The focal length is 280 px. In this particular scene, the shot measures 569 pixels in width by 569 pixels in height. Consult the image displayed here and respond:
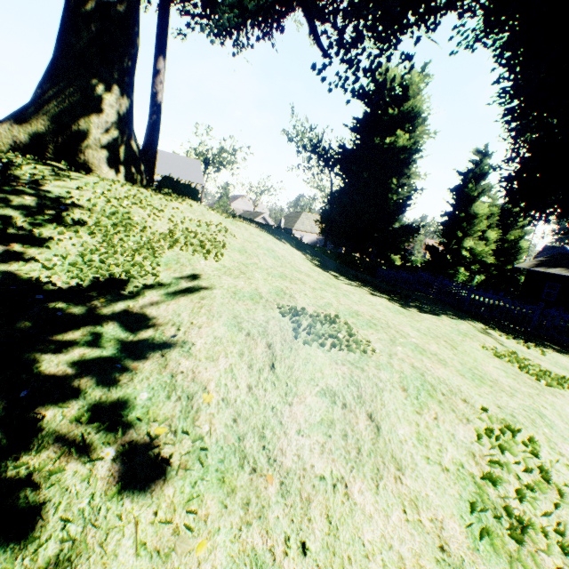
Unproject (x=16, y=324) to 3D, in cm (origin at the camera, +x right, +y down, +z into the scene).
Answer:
(-319, 48, 338)

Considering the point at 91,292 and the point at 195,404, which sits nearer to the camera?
the point at 195,404

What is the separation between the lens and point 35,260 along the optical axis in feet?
15.0

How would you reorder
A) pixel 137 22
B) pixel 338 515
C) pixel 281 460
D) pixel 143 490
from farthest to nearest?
pixel 137 22
pixel 281 460
pixel 338 515
pixel 143 490

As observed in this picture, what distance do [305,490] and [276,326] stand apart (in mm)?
2015

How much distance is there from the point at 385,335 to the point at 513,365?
2.69 m

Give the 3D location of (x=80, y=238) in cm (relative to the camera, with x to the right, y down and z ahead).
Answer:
(-394, -88, 549)

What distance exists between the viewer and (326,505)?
2256 mm

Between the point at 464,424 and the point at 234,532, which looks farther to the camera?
the point at 464,424

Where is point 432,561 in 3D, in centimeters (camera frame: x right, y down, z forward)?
(111, 208, 214)

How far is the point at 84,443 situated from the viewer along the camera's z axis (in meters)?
2.25

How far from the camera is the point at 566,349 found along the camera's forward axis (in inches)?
372

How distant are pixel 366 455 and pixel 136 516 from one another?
191 cm

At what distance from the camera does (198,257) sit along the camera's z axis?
625 centimetres

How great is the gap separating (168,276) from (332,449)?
3936 millimetres

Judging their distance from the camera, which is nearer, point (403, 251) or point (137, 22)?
point (137, 22)

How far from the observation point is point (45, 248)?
4.97 m

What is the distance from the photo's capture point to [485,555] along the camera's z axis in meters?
2.20

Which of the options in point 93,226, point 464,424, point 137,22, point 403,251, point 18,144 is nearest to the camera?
point 464,424

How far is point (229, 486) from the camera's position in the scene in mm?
2311

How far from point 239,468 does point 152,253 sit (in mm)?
4259

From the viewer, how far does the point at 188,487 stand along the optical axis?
2203 mm

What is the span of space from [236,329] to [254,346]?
337 millimetres
